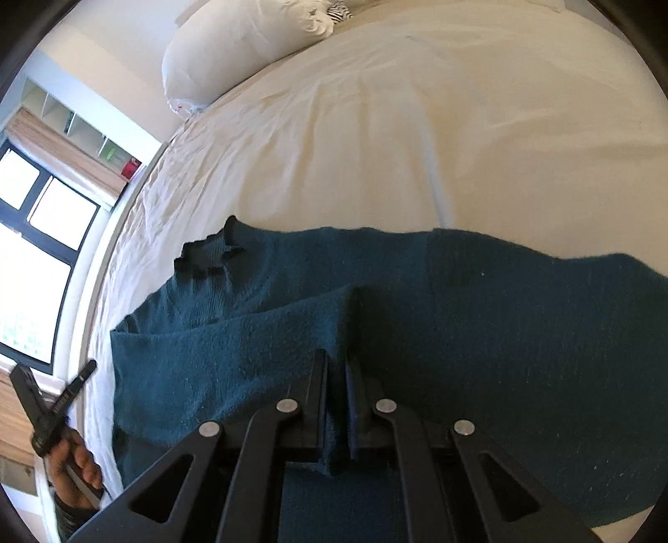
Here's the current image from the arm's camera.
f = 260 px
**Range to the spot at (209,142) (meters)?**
0.382 meters.

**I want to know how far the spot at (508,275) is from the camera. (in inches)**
Maybe 4.0 inches.

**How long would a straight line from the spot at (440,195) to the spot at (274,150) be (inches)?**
The distance is about 7.2 inches.

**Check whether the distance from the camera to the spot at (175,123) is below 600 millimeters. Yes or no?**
no

